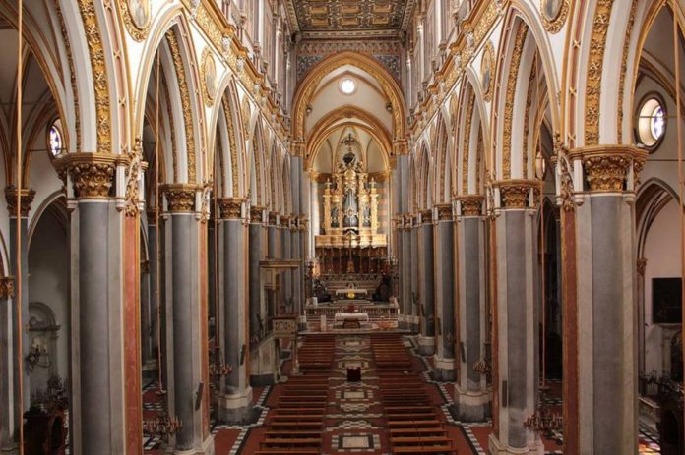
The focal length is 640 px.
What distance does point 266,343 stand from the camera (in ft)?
69.8

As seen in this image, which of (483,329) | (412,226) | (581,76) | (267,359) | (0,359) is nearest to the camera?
(581,76)

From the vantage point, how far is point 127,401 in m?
9.03

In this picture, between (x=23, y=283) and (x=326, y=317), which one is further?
(x=326, y=317)

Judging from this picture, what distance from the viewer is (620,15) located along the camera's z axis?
317 inches

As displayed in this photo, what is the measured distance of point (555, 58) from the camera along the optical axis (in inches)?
375

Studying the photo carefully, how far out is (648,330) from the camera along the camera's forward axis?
19547 mm

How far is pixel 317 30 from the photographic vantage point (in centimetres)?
3244

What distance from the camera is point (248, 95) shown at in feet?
62.2

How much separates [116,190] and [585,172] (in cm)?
641

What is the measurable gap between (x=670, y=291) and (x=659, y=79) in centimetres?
838

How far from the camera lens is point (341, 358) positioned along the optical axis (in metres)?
26.7

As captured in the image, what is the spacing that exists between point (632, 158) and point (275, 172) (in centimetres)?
1924

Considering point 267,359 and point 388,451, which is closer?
point 388,451

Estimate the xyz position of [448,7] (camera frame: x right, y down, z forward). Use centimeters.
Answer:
(325, -676, 1966)

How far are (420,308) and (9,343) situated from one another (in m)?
17.6

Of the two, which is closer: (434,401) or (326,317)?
(434,401)

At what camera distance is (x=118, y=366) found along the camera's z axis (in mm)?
8812

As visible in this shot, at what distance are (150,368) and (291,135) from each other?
48.9 feet

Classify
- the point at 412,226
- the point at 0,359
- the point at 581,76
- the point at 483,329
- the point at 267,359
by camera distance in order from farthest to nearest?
the point at 412,226 > the point at 267,359 > the point at 483,329 > the point at 0,359 > the point at 581,76

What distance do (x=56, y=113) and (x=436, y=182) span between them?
11446 millimetres

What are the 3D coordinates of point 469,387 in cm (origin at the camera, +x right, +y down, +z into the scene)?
(338, 426, 1700)

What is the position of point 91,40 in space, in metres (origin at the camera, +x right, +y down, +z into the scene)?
(-3.31, -2.46, 8.44)
